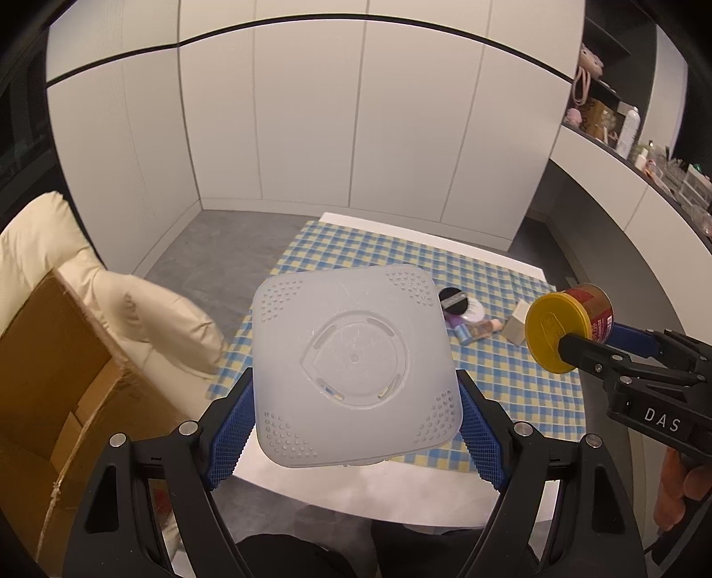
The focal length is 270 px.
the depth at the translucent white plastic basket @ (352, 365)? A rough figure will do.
10cm
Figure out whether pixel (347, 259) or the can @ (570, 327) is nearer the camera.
The can @ (570, 327)
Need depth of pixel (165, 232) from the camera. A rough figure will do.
113cm
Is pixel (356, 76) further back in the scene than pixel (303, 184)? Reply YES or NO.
NO
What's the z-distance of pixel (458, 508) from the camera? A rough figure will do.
24cm
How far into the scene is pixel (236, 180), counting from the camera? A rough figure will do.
125cm
